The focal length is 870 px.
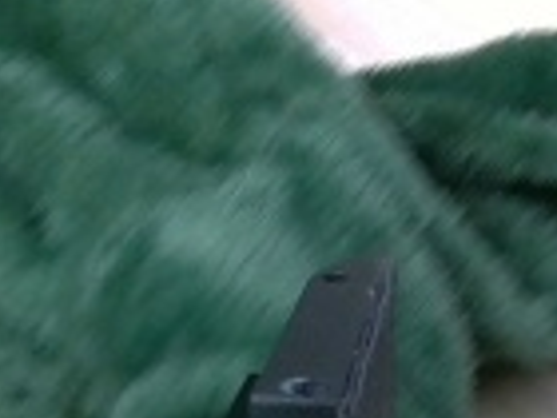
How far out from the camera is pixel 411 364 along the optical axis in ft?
0.427

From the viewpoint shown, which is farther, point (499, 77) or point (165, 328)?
point (499, 77)

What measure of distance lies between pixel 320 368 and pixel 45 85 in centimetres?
12.1

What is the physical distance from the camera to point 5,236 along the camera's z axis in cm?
17.6

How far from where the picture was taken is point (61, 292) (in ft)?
0.544

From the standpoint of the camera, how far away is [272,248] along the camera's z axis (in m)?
0.138

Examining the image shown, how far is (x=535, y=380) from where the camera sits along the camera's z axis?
178 millimetres

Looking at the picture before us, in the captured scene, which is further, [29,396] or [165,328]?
[29,396]

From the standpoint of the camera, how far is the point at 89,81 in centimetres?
17.9

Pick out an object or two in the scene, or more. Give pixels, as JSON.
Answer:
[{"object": "cloth", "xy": [109, 260]}]

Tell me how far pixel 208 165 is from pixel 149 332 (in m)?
0.040

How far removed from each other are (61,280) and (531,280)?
0.089 metres

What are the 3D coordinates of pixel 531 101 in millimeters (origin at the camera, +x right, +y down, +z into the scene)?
(55, -24, 184)

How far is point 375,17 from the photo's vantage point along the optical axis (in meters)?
0.246

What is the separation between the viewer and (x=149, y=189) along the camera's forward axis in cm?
16.4

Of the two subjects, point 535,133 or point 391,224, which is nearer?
point 391,224

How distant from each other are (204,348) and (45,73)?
0.078 metres

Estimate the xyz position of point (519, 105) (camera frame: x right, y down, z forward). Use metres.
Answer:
(0.053, -0.023, 0.185)
